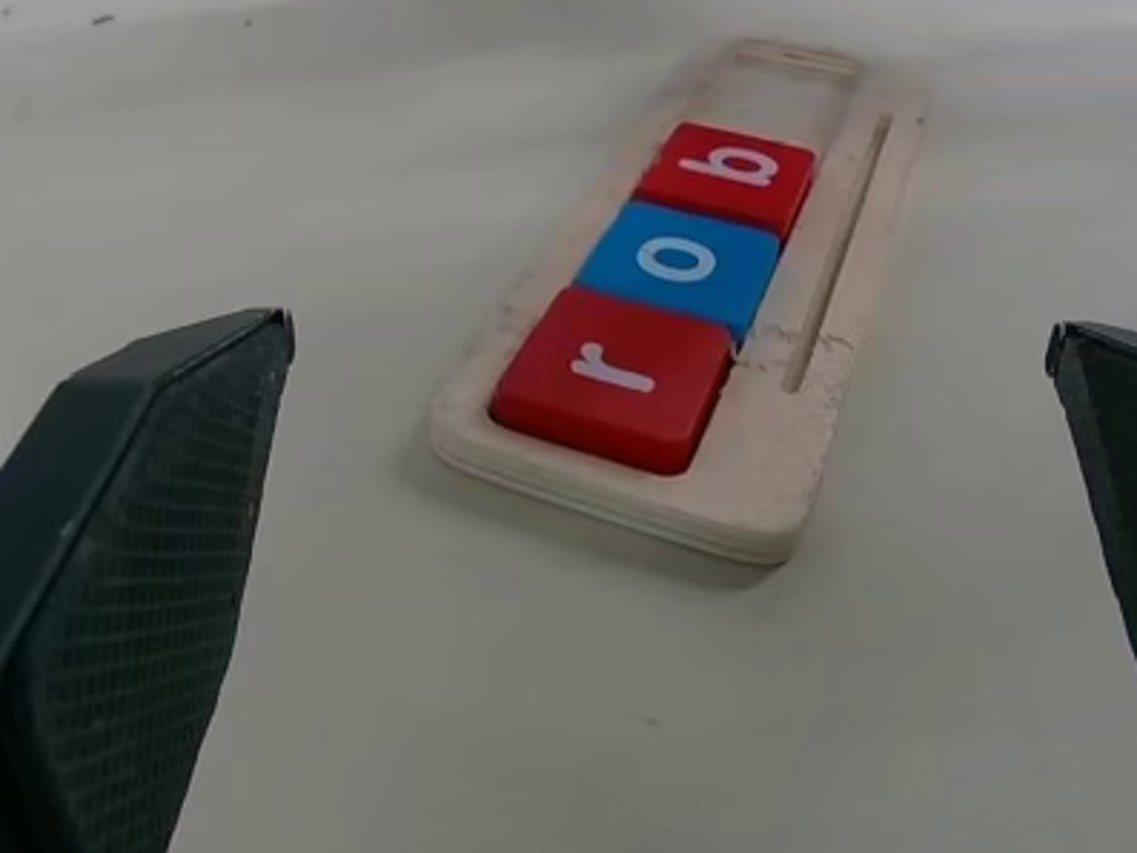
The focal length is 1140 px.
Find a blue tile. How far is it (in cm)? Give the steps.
Position in the image: (668, 259)
Endpoints: (609, 234), (764, 293)
Apparent size = √((764 - 609)² + (293 - 234)²) = 166 px
Physical size ≈ 3.3 cm
Distance = focal length × physical size / apparent size = 1140 × 3.3 / 166 = 22.7 cm
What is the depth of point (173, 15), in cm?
32.8
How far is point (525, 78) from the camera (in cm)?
30.2
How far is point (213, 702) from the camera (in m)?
0.084
